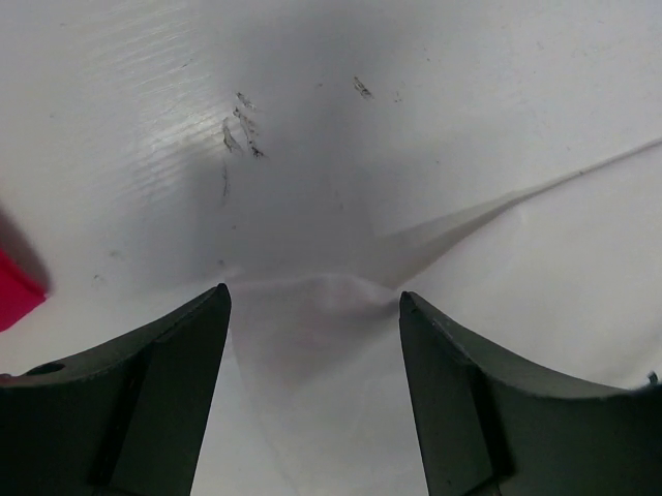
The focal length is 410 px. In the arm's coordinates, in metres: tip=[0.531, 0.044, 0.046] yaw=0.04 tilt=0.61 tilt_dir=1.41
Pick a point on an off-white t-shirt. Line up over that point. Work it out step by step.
Off-white t-shirt: at (310, 362)
Spot straight below the gripper: (307, 273)
Error right in the image ≈ 0.002 m
Error up in the image ≈ -0.046 m
Image right, in the arm's axes = (cos(yaw), sin(yaw)) = (cos(0.04), sin(0.04)) = (0.999, 0.040)
Image up, in the arm's axes = (-sin(yaw), cos(yaw)) = (-0.040, 0.999)
Move = error right × image right + error up × image up = 0.002 × (0.999, 0.040) + (-0.046) × (-0.040, 0.999) = (0.004, -0.046) m
Goal = tip + move = (0.531, 0.044) + (0.004, -0.046) = (0.535, -0.002) m
Length of the move = √(0.004² + (-0.046)²) = 0.046 m
Lined up already (within 0.02 m)? 0.046 ≥ 0.02, so no
